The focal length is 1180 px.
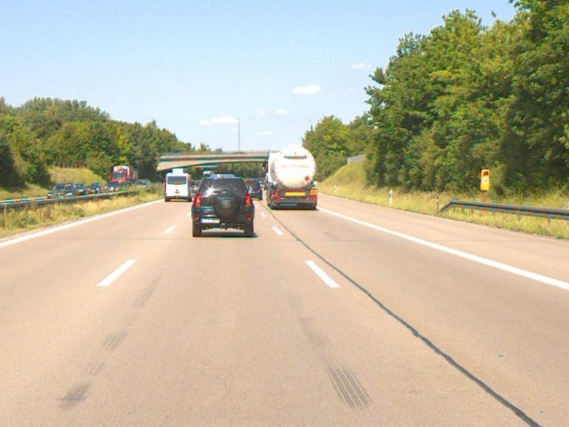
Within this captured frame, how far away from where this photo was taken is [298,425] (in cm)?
755

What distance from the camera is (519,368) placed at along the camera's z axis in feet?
33.0

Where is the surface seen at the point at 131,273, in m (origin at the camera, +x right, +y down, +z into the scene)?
(-2.60, 0.97, 19.93)

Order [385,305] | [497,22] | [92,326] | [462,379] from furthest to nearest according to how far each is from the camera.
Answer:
[497,22], [385,305], [92,326], [462,379]

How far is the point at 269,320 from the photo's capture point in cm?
1336

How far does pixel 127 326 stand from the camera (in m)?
12.6

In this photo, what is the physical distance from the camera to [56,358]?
10.3 m

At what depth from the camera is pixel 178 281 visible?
18236 millimetres

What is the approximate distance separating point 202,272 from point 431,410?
1236cm

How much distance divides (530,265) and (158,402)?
15.1 meters

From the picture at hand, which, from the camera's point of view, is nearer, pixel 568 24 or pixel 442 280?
pixel 442 280

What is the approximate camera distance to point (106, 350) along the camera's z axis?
35.6 feet

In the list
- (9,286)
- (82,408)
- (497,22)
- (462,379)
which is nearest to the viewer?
(82,408)

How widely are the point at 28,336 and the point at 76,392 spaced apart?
3.42 m

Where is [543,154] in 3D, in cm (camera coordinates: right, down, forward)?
(1129, -244, 5166)

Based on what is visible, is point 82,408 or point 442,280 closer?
point 82,408

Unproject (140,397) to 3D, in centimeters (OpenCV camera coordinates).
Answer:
(-104, 126, 845)

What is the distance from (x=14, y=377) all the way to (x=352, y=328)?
14.5 ft

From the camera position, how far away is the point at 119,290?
16.9 meters

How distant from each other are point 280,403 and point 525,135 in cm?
4897

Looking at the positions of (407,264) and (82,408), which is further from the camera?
(407,264)

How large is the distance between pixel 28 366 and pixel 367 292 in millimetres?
8062

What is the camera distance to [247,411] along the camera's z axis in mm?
7982
